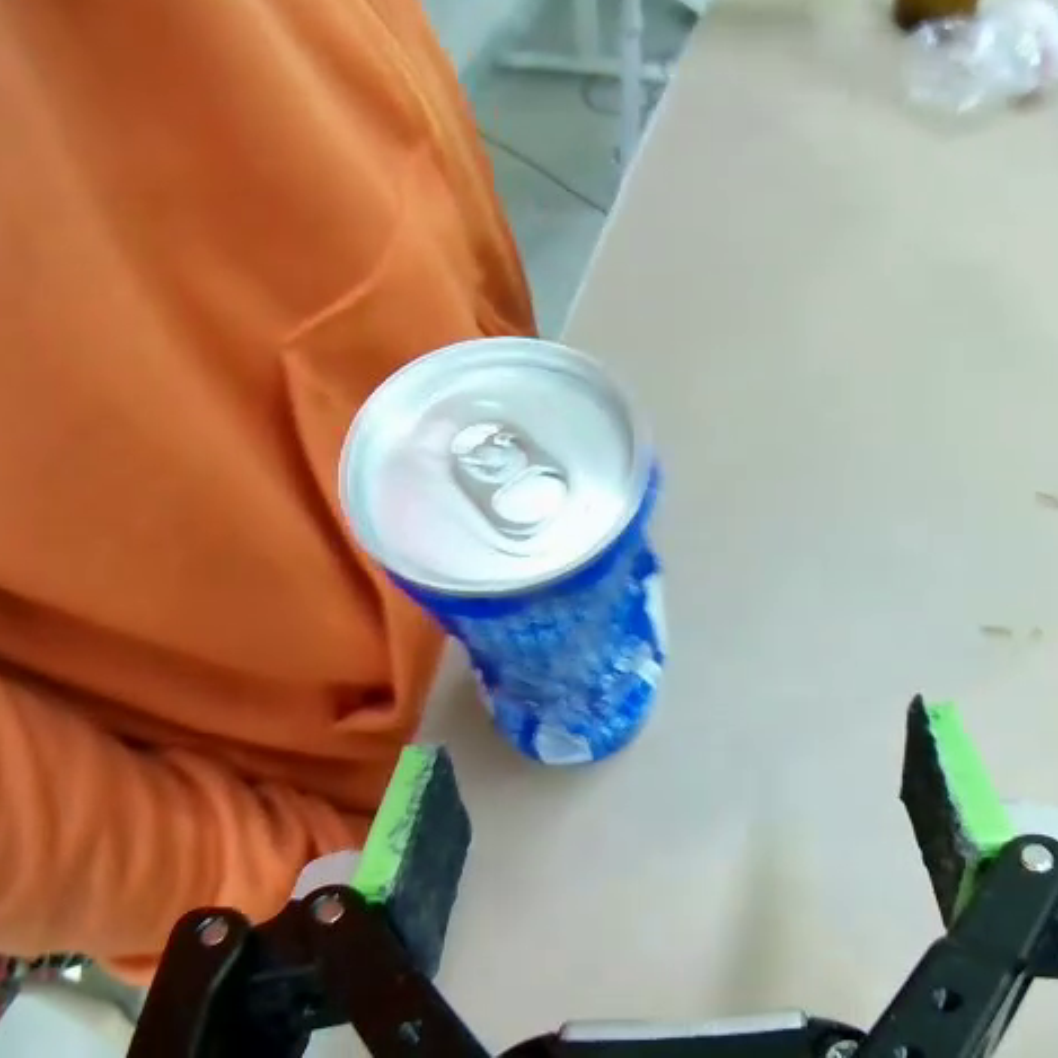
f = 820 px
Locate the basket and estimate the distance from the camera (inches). Not visible
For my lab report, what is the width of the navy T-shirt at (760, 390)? Not visible
